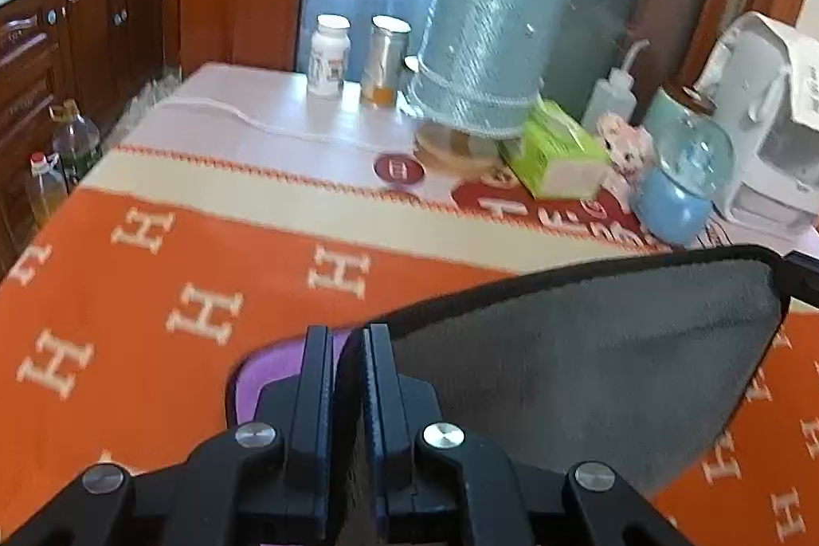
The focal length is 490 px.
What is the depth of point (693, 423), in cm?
15.0
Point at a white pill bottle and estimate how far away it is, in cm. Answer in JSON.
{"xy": [329, 56], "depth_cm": 61.0}
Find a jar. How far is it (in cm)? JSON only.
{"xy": [389, 60], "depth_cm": 59.8}
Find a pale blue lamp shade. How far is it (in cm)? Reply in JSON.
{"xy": [488, 36], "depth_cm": 42.6}
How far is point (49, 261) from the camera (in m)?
0.360
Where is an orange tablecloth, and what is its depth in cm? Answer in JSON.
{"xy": [150, 315], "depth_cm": 33.8}
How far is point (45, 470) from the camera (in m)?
0.231
